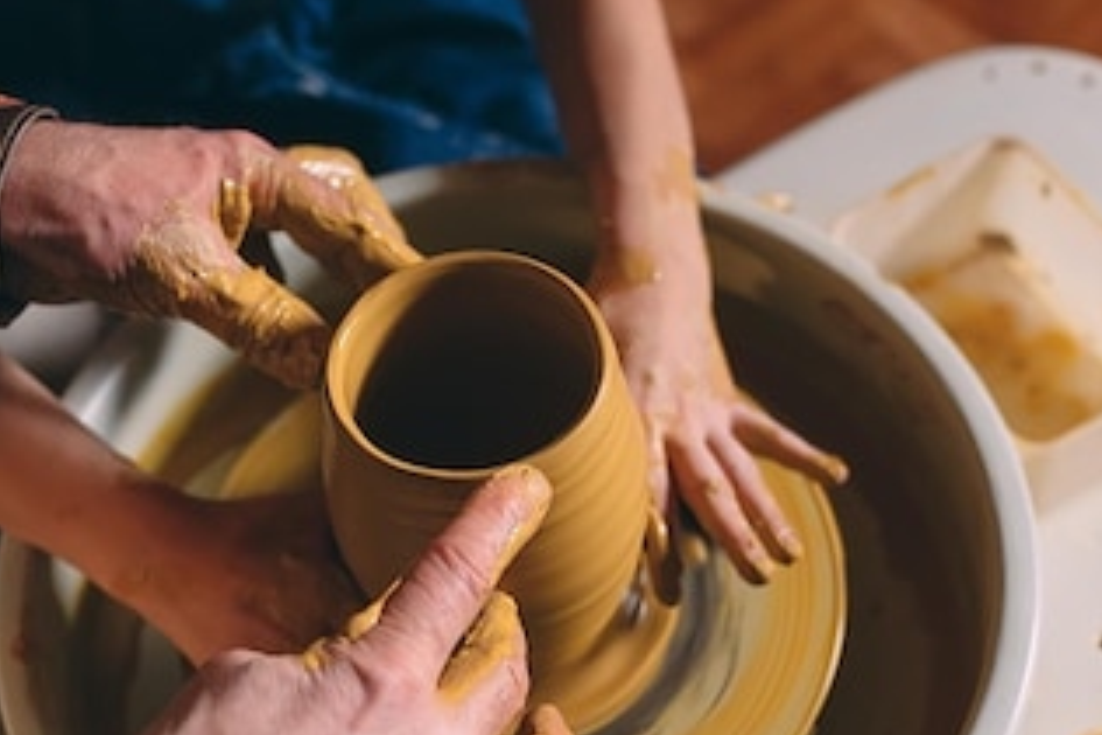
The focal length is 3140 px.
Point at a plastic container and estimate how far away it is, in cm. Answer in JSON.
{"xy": [1040, 309], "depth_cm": 141.3}
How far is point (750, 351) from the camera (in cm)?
135.2
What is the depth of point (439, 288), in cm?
114.4
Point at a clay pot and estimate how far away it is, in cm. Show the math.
Pixel: (481, 418)
Endpoints: (397, 274), (634, 694)
Size in the image = √((634 − 397)² + (694 − 274)²) = 482 px
Actual size ≈ 17.6 cm
Distance = focal length × actual size / size in the image = 3140 × 17.6 / 482 = 114.7 cm
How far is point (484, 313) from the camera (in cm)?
114.9
